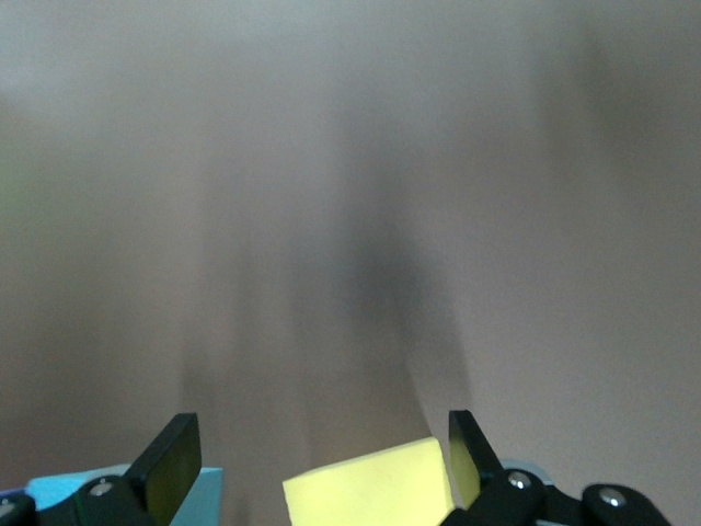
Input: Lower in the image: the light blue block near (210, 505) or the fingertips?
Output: The light blue block near (210, 505)
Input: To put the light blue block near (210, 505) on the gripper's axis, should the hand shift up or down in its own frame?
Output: Down
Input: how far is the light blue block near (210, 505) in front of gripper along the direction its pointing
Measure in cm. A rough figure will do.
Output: About 4 centimeters
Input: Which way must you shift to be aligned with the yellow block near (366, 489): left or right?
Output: Right
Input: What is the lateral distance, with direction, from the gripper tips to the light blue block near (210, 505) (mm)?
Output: Left 61 millimeters
